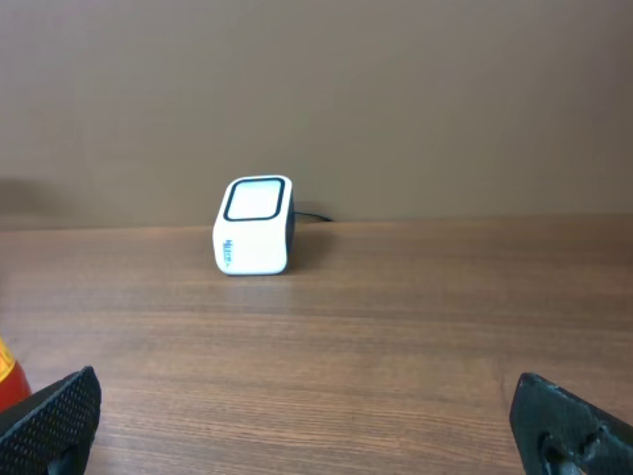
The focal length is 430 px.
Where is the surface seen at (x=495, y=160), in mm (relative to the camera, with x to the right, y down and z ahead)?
(237, -102, 571)

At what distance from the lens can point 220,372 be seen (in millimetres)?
373

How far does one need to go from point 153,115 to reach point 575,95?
55.9 centimetres

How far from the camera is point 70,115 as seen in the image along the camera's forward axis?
2.073 feet

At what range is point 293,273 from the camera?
0.52m

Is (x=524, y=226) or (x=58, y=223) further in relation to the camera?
(x=58, y=223)

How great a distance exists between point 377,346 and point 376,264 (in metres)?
0.15

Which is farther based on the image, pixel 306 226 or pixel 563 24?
pixel 306 226

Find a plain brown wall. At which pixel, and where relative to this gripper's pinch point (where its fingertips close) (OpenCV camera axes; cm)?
[441, 91], offset (16.0, -21.9, 44.8)

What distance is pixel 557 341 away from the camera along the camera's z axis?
1.220 ft

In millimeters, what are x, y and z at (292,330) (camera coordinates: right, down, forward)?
(-24, 91, 420)

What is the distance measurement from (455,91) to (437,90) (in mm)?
23

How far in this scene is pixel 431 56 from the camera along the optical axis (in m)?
0.53

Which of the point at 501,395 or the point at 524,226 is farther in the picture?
the point at 524,226

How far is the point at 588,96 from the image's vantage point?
0.52 meters

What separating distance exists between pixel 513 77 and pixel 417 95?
4.52 inches

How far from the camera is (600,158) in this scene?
0.55 m

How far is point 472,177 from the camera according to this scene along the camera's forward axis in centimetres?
58.6
